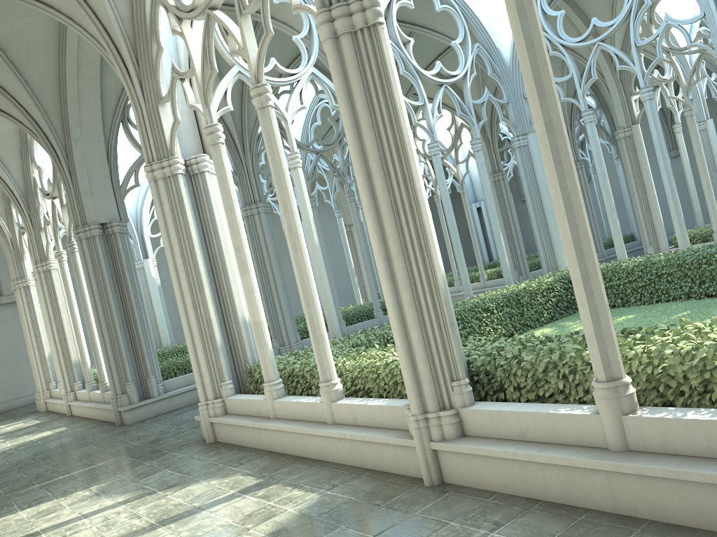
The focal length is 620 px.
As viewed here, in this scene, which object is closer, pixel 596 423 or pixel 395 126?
pixel 596 423

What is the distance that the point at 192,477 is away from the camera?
714cm

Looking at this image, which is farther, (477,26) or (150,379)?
(477,26)

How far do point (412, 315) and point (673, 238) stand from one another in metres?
14.4

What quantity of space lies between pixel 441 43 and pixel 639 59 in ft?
21.7

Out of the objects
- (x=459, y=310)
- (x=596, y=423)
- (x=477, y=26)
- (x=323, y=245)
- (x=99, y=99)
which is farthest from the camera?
(x=323, y=245)

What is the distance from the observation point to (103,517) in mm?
6425

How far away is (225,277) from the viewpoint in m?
9.04

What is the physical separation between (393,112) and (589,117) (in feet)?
29.7

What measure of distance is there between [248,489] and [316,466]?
720 mm

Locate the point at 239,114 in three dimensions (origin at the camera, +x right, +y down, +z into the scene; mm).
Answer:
(-2800, -3642, 14649)

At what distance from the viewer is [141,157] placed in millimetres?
13601

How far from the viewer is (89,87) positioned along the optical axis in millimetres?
12206

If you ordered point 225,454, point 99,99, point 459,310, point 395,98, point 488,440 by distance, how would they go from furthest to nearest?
point 99,99
point 459,310
point 225,454
point 395,98
point 488,440

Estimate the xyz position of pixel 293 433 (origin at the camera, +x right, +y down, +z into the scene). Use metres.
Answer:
(-0.74, 1.87, 7.02)

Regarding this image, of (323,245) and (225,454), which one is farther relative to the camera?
(323,245)

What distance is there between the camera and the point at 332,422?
6.58 metres

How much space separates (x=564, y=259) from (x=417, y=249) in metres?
9.67

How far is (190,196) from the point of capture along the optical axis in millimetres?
9062

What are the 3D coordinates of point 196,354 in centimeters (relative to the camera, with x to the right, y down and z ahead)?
(-231, 122, 885)

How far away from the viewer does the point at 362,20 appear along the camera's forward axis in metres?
5.12

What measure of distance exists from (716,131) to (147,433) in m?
26.5

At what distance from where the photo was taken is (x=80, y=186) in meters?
12.5
